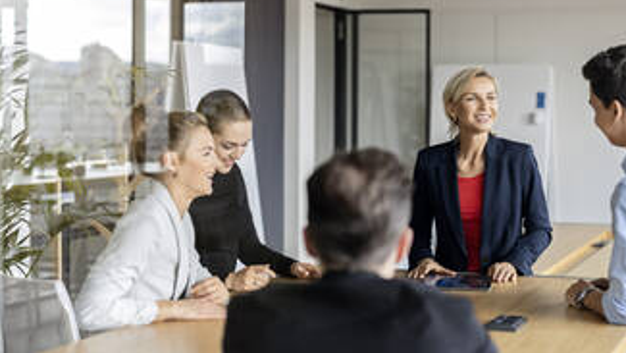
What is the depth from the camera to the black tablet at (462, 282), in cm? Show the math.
Opposite edges: (426, 281), (490, 281)
Real span parallel to the image plane ~ 19.0 cm
Span in pixels = 490 - 426 = 64 px
Focal length ~ 1170 px
Distance = focal length * real span / span in pixels = 1170 * 19.0 / 64 = 347.3 cm
